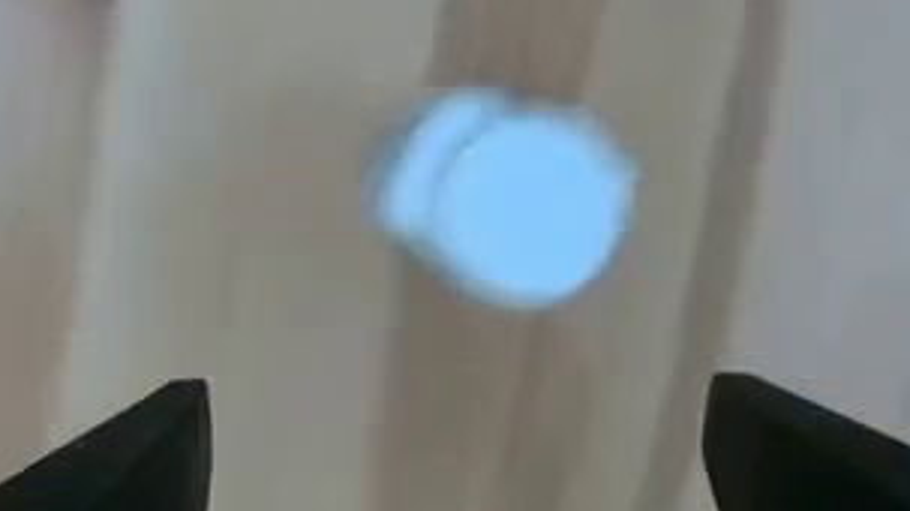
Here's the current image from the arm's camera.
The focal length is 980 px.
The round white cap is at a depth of 20.1 centimeters.
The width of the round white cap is 5.7 centimeters.
